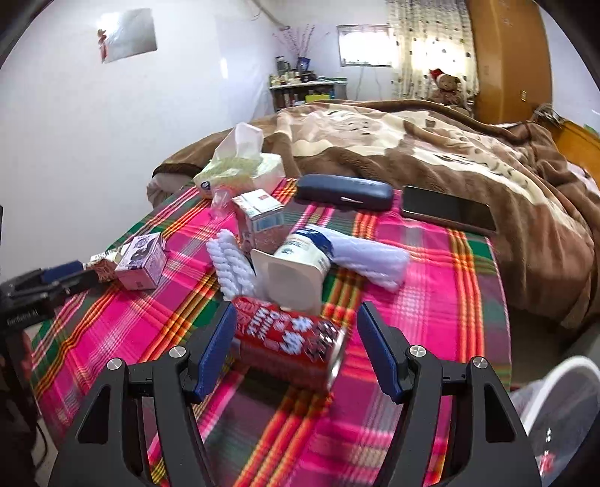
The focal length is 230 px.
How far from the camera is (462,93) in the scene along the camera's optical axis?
138.0 cm

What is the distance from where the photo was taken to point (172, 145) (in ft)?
4.109

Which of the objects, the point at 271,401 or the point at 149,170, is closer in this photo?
the point at 271,401

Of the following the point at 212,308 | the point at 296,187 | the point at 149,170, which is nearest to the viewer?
the point at 212,308

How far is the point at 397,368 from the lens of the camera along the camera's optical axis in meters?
0.066

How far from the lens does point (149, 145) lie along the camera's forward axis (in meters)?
1.096

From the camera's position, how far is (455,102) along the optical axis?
4.788 ft

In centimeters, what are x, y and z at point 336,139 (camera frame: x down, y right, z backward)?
(-37.6, 14.7, -72.3)

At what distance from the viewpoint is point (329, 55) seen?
1.822 m

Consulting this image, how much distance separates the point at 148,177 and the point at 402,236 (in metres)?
1.426

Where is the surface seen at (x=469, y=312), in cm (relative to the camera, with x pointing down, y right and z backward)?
(5.9, 16.4, -16.5)

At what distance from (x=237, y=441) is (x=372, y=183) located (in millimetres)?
334

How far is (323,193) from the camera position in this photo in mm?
322

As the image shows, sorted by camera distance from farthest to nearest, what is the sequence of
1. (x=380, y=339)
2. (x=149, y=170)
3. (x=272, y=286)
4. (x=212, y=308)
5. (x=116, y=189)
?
(x=149, y=170)
(x=116, y=189)
(x=212, y=308)
(x=272, y=286)
(x=380, y=339)

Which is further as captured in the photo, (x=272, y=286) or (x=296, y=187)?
(x=296, y=187)

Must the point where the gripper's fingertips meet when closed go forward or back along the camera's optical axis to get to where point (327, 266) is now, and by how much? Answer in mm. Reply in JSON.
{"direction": "forward", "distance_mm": 72}

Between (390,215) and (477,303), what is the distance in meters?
0.160

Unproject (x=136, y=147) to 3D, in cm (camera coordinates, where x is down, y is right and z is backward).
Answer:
(-59.3, -91.2, -101.9)

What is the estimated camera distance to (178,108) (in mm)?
1185

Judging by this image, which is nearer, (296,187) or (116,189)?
(296,187)

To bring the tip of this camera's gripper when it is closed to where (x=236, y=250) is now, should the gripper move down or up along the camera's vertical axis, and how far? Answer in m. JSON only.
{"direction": "up", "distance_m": 0.035}

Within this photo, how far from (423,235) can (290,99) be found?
7.859ft

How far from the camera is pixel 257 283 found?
0.184 m

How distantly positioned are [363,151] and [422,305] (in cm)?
47.1

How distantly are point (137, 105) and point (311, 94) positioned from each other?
172.2 centimetres

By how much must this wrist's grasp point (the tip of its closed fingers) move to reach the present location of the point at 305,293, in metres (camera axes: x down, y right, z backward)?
(-0.003, 0.008, -0.048)

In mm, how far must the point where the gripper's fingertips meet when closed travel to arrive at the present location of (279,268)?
53
